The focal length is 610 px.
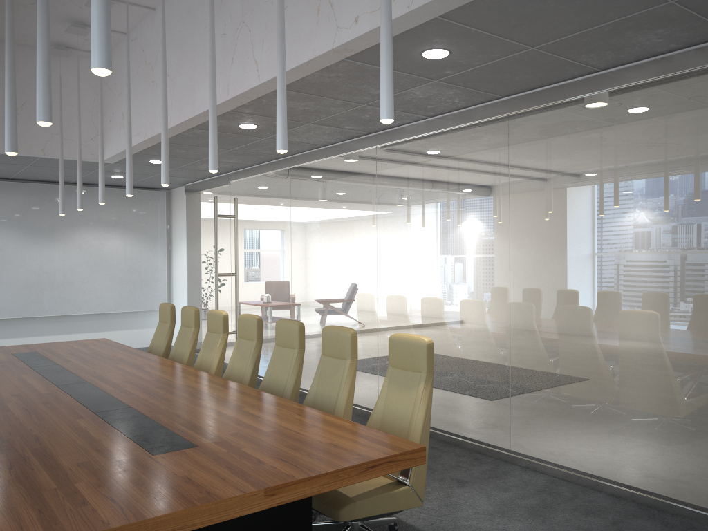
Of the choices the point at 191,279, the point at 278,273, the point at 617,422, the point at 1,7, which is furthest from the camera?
the point at 191,279

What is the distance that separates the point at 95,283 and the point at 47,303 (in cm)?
94

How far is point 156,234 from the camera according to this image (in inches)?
500

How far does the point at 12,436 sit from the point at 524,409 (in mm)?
4217

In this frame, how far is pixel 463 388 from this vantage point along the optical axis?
6373mm

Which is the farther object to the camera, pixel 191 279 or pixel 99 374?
pixel 191 279

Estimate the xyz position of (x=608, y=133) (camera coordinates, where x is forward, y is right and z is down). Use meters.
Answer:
(5.06, 2.10, -1.09)

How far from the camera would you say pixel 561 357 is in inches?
214

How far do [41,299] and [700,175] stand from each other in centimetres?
1090

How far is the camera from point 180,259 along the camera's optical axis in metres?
12.6

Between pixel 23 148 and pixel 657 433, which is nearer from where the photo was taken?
pixel 657 433

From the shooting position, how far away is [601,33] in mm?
4215

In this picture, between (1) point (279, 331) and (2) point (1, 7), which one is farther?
(2) point (1, 7)

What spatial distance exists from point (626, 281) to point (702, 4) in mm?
2108

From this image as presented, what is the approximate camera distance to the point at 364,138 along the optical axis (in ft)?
24.9

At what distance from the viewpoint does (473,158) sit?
20.4 feet

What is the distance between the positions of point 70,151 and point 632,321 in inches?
307

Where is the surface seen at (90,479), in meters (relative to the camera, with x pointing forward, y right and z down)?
(3.00, -1.29, 1.05)

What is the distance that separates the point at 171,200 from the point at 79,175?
5.25 metres

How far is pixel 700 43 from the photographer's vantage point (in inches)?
175

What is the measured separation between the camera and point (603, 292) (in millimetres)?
5107

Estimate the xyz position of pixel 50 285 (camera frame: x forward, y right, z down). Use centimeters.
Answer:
(1147, -569, 38)

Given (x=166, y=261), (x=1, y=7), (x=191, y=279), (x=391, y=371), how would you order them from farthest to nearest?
(x=166, y=261)
(x=191, y=279)
(x=1, y=7)
(x=391, y=371)
